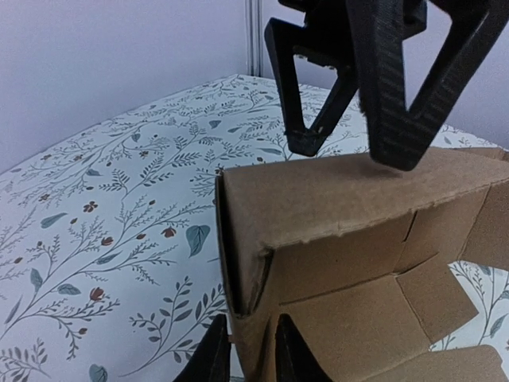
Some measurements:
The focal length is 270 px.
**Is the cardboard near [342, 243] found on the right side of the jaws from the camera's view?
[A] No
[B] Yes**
[B] Yes

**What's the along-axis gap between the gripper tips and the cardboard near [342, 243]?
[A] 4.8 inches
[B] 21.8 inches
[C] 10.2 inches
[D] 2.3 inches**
[D] 2.3 inches

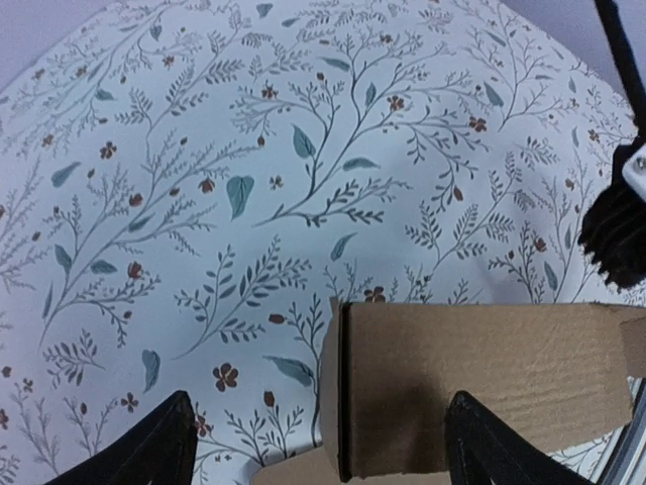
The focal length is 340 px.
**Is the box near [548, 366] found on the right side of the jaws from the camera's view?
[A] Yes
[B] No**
[A] Yes

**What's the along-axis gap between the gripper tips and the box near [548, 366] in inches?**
0.4 inches

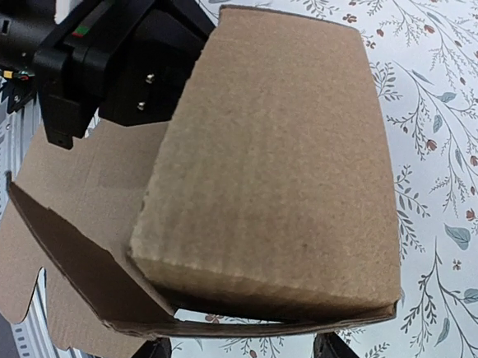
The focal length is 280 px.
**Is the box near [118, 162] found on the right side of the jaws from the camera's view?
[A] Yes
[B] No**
[B] No

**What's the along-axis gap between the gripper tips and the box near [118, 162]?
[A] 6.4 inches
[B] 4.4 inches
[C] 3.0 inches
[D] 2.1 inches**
[B] 4.4 inches

